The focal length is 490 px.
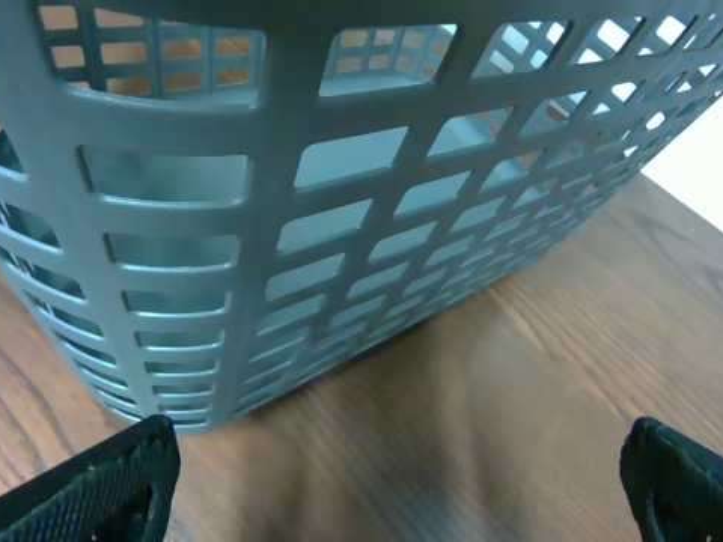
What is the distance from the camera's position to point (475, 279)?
0.914 feet

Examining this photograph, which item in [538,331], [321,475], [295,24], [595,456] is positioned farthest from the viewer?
[538,331]

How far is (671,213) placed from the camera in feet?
1.75

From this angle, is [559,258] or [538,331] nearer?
[538,331]

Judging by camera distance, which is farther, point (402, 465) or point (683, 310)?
point (683, 310)

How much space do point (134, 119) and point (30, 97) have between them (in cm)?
1.2

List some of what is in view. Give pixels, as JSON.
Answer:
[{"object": "grey basket wall", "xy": [362, 196]}]

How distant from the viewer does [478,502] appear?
27.6cm

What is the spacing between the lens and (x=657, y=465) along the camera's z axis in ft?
0.26

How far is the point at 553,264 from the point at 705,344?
155 mm

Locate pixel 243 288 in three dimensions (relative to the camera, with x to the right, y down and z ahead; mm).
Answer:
(-28, 4, 122)

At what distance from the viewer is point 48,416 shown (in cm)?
24.9

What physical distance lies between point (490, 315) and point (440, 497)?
0.14 m

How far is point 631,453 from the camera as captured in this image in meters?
0.09

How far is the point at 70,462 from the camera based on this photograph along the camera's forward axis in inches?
3.00

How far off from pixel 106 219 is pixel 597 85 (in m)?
0.13

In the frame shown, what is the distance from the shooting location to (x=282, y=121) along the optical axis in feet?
0.26

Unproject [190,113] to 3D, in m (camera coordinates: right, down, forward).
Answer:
(-0.024, -0.023, 0.072)
